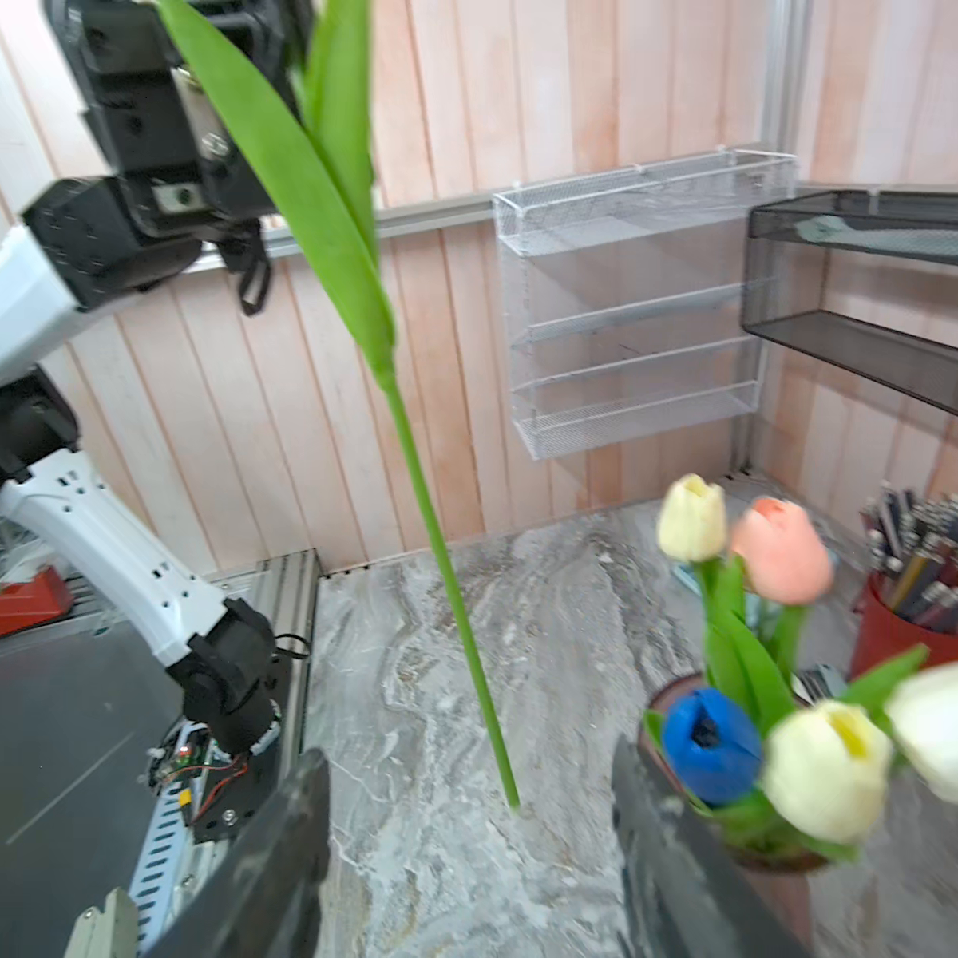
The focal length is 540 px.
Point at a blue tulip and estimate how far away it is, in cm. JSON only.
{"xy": [713, 746], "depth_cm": 17.8}
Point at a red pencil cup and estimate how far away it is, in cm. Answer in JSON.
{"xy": [888, 633], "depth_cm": 45.7}
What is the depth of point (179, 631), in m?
0.474
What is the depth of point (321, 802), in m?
0.084
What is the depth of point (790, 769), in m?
0.175
